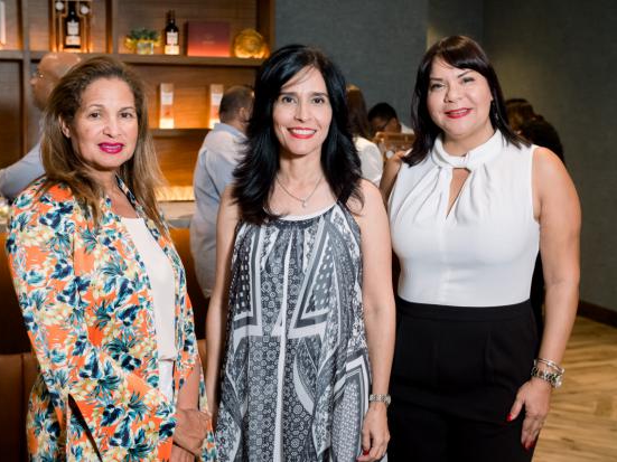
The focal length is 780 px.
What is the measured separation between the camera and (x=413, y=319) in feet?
6.82

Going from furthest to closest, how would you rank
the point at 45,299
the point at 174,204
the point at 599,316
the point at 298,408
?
the point at 599,316, the point at 174,204, the point at 298,408, the point at 45,299

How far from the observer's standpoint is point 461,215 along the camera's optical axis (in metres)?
2.03

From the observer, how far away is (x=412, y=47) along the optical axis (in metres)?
6.04

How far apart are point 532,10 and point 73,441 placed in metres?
7.07

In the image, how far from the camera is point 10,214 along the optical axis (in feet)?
5.39

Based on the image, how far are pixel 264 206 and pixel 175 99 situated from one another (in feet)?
12.9

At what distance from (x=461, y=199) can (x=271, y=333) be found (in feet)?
2.00

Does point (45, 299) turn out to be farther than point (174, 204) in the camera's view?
No

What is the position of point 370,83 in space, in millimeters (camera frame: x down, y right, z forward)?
(-1138, 474, 6015)

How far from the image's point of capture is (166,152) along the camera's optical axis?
228 inches

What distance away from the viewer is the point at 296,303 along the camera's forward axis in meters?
1.94

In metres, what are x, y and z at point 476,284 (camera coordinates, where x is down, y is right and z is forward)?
(0.14, 0.43, 2.02)

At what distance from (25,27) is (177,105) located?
120cm

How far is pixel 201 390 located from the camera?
2018mm

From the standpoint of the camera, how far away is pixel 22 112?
5.25m

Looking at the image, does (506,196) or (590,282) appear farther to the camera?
(590,282)

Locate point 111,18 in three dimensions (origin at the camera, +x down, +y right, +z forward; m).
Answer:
(-1.46, -1.35, 5.35)

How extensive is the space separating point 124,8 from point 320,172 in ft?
13.1

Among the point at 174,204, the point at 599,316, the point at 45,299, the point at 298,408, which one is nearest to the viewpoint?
the point at 45,299

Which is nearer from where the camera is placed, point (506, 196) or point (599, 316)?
point (506, 196)

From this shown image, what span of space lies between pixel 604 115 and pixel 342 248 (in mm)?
5326

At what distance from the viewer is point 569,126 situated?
7.07 meters
